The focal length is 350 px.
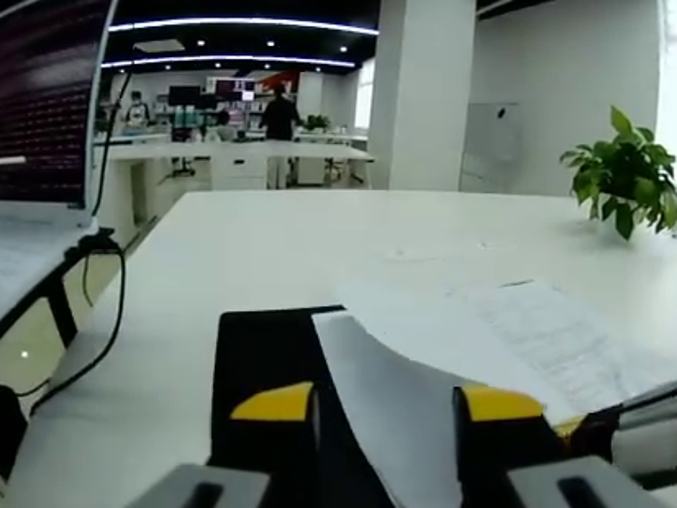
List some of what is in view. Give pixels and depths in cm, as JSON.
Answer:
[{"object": "page", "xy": [400, 410], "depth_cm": 26.5}, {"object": "potted plant", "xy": [628, 172], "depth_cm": 66.4}]

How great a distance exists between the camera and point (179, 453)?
0.210 m

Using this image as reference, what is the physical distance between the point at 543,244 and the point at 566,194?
2.405 metres

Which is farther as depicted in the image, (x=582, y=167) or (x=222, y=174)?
(x=222, y=174)

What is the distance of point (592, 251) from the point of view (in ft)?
2.173

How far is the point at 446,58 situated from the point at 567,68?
3.810 feet

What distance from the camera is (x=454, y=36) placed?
253.0 cm

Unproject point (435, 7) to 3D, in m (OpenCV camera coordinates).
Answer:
(0.784, -2.172, 2.385)

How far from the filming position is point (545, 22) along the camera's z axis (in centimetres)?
241.5

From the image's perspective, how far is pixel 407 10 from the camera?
7.728 ft

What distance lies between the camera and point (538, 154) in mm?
2756

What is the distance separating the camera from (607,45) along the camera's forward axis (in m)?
1.806

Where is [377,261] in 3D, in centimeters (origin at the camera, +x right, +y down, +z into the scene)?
(6.6, 1.2, 57.7)

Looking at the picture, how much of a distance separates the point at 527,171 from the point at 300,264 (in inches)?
123.66

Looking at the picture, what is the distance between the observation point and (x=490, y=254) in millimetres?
624

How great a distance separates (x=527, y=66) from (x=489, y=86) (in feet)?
2.033

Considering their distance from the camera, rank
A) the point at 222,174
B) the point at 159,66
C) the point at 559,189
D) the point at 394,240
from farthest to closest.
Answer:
the point at 159,66 > the point at 559,189 > the point at 222,174 > the point at 394,240

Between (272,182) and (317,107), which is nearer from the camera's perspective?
(272,182)
